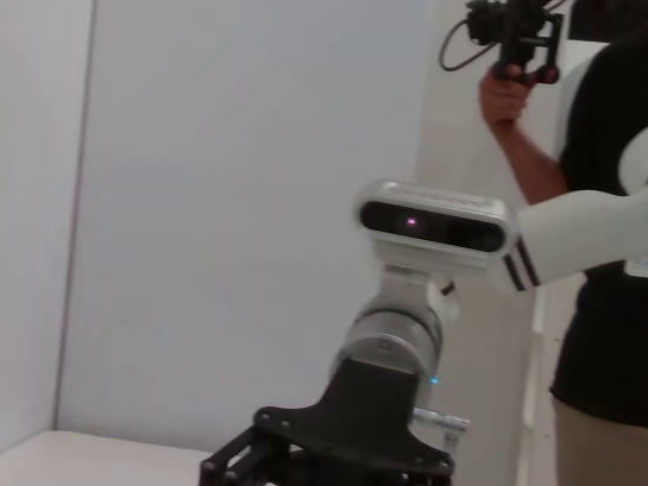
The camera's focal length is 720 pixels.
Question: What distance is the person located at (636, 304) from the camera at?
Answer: 35.9 in

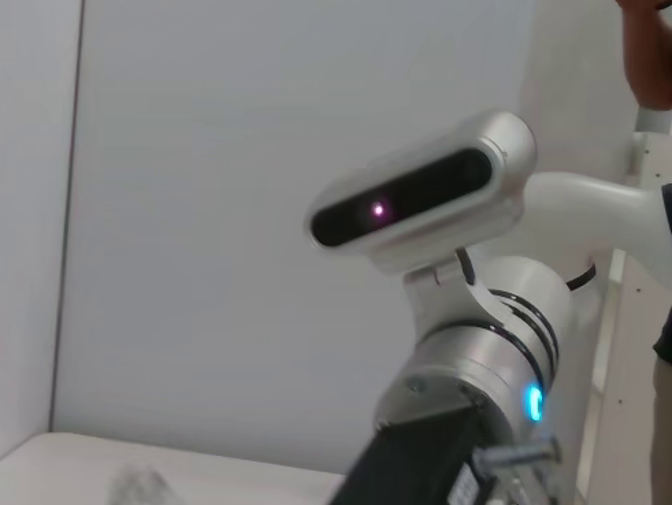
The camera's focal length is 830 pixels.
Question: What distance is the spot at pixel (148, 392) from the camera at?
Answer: 30.0 in

